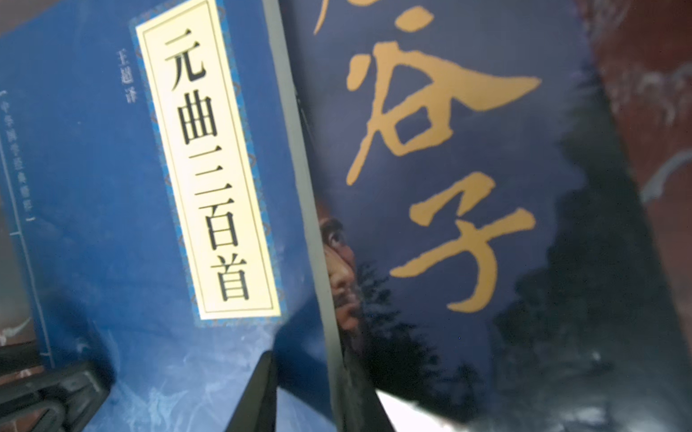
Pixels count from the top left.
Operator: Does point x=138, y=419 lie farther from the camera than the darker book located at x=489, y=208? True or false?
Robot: true
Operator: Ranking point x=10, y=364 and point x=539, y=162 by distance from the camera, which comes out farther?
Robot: That's point x=10, y=364.
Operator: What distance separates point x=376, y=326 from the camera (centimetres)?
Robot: 9.9cm, roughly.
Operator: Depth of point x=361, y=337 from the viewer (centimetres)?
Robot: 10.0cm or so.
